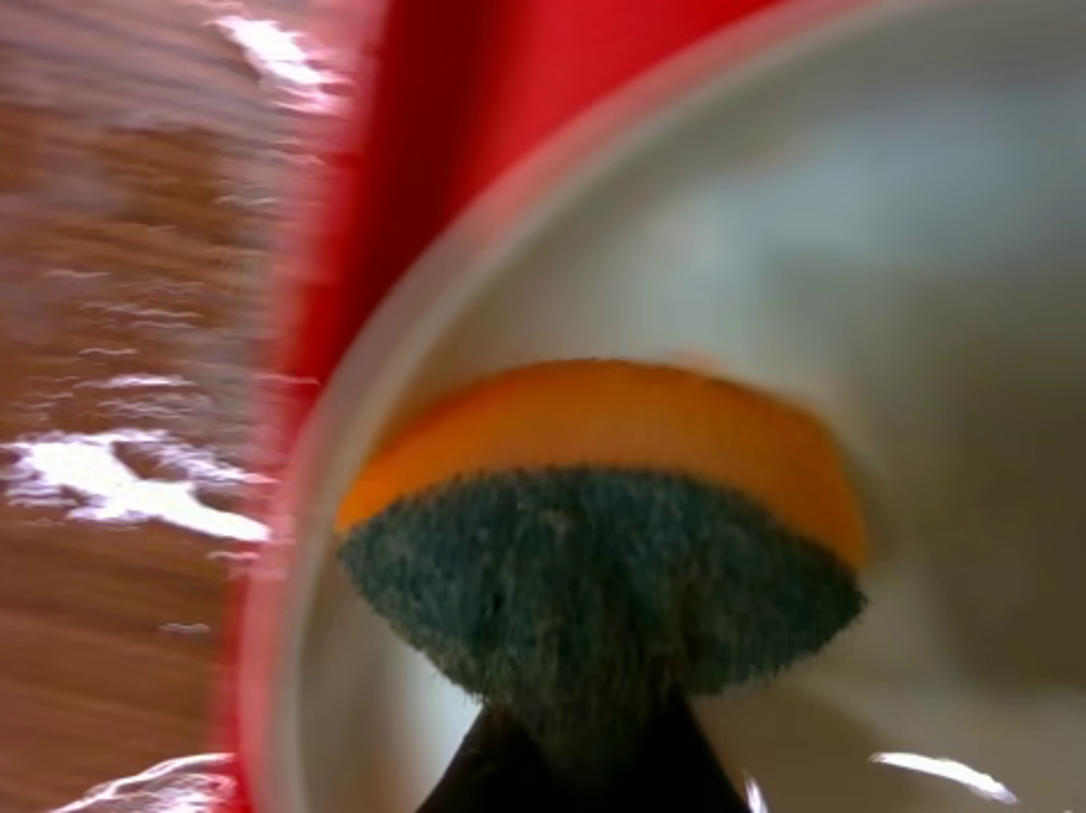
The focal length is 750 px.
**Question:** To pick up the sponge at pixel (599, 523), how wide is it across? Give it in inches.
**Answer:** 2.2 in

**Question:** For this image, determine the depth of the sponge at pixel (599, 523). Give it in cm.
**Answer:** 8.7 cm

